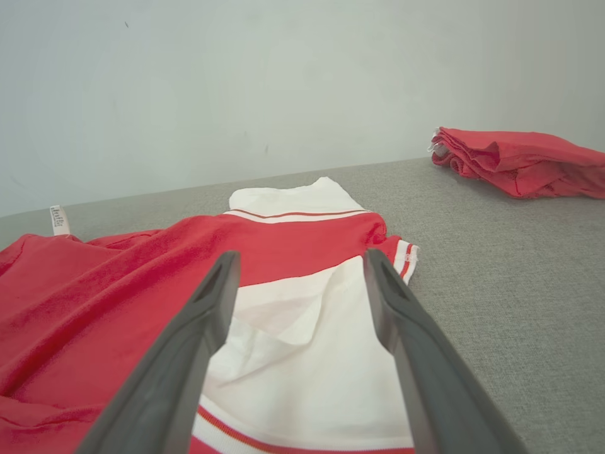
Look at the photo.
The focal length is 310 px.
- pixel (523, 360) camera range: 164 mm.
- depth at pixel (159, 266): 263 mm.
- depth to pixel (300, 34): 544 mm.
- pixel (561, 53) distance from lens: 522 mm.
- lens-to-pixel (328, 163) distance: 640 mm.
